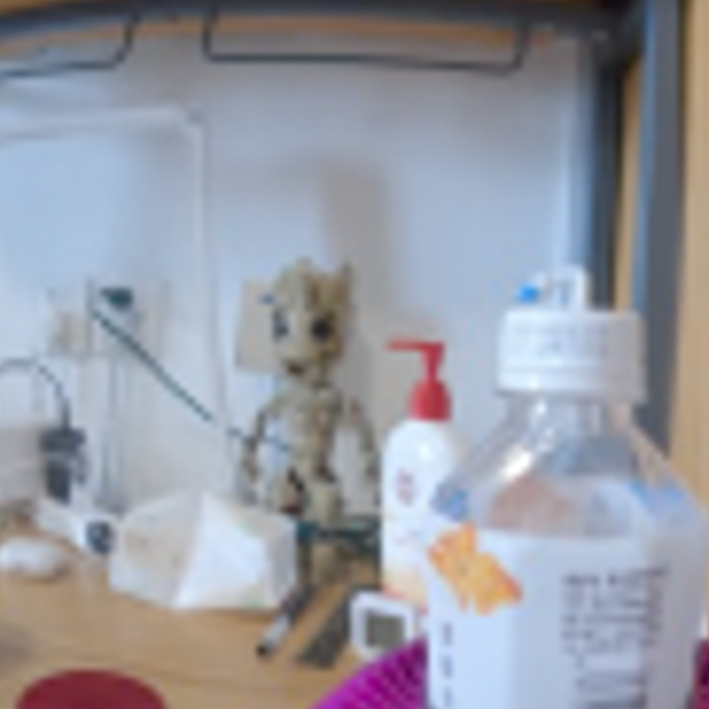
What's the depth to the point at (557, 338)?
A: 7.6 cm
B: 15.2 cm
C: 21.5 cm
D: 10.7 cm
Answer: D
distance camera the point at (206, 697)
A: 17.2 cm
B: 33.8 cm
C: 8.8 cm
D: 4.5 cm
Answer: B
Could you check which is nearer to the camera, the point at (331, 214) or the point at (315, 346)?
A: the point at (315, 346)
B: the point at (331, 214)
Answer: A
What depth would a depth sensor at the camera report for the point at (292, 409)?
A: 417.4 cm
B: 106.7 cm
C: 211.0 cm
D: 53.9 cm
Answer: D
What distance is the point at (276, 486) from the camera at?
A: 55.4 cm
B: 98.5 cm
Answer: A
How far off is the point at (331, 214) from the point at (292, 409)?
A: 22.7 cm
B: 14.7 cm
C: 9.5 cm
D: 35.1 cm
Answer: A
